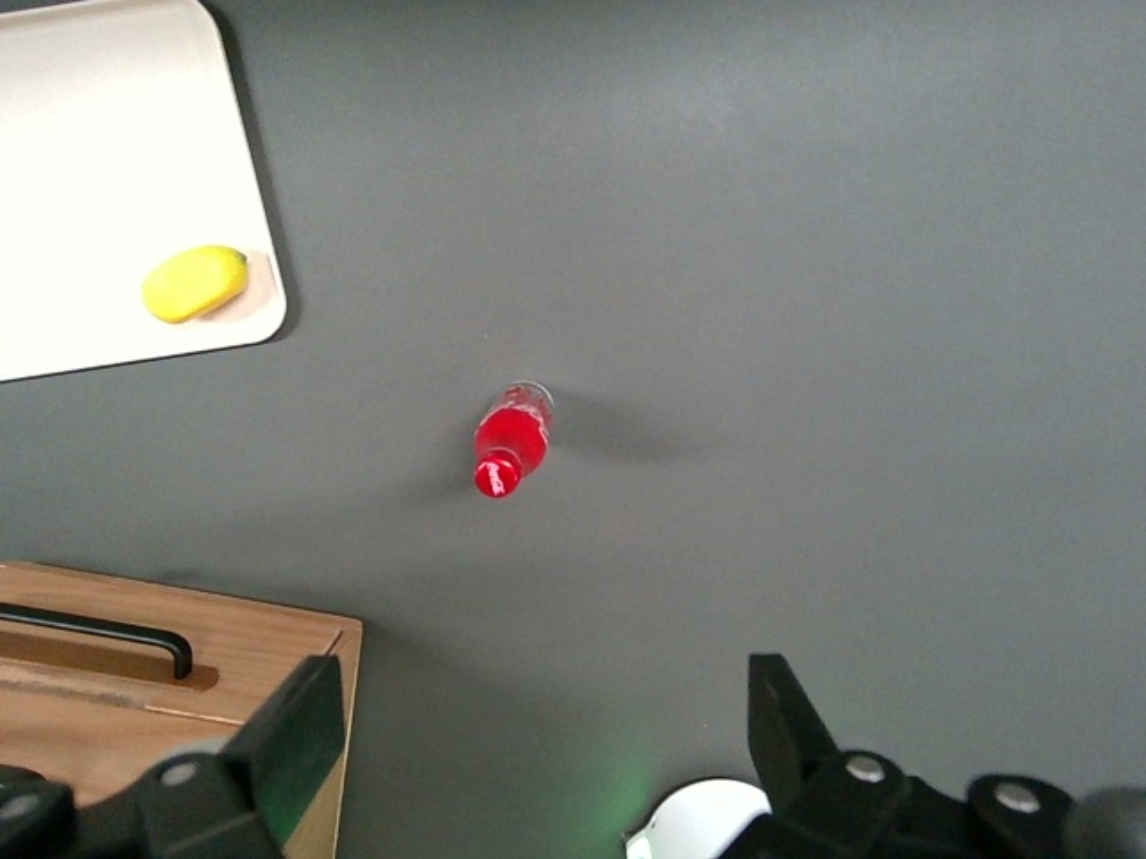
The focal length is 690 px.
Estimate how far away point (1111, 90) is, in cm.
53.9
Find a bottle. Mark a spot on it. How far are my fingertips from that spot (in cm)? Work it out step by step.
Where the fingertips would meet: at (537, 667), depth ≈ 15.5 cm
Bottle: at (511, 439), depth ≈ 44.9 cm
Ahead = object depth - fingertip depth = 44.9 - 15.5 = 29.4 cm
Right of the fingertips ≈ -3.6 cm
Down from the fingertips ≈ -4.8 cm
Distance = √(ahead² + right² + down²) = √(29.4² + (-3.6)² + (-4.8)²) = 30.0 cm
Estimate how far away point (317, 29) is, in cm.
52.2
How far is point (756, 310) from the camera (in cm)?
58.1
